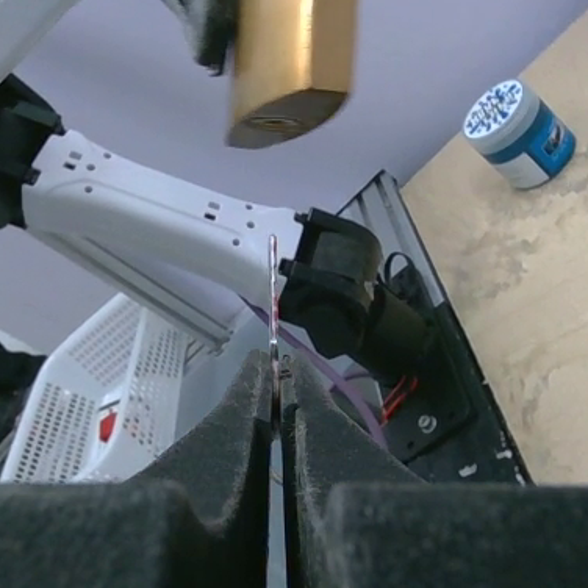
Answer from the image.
Tell me the x, y and z of the small blue-white jar as seen from the camera, in m, with x right, y down, z forward.
(0.185, -0.126, 0.537)
